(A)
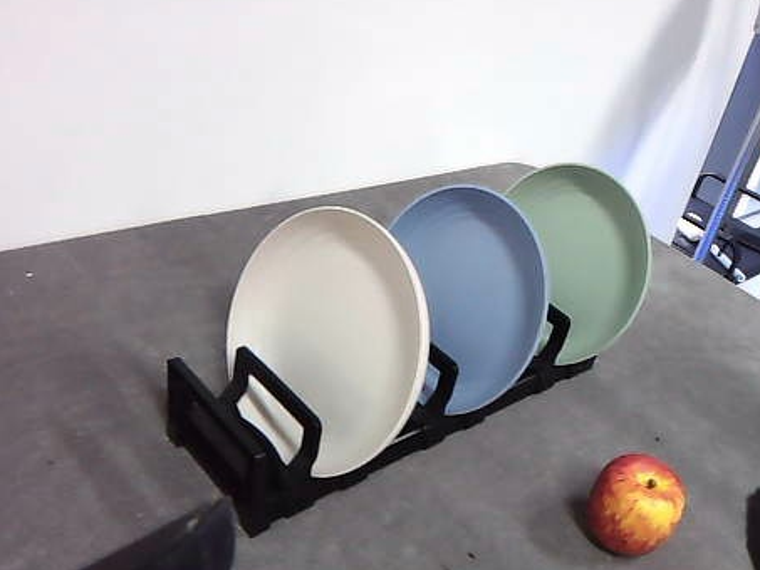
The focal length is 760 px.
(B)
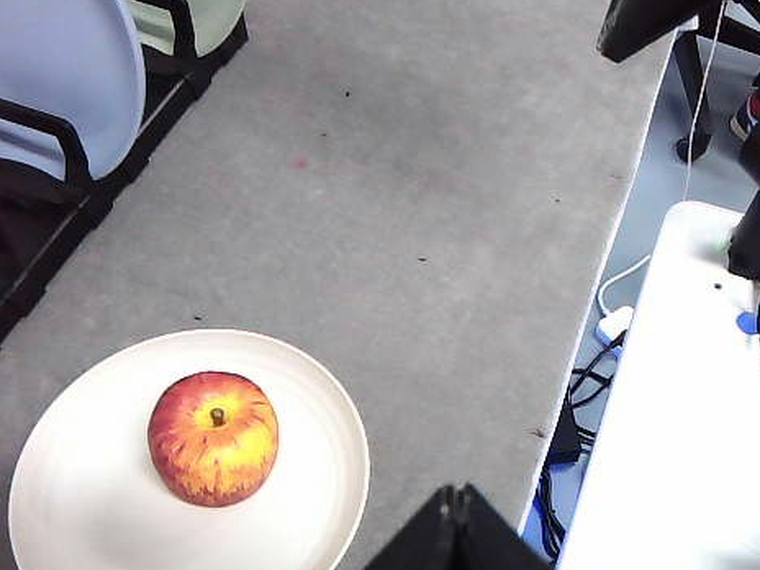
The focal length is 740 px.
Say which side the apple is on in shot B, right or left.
left
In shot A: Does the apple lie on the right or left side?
right
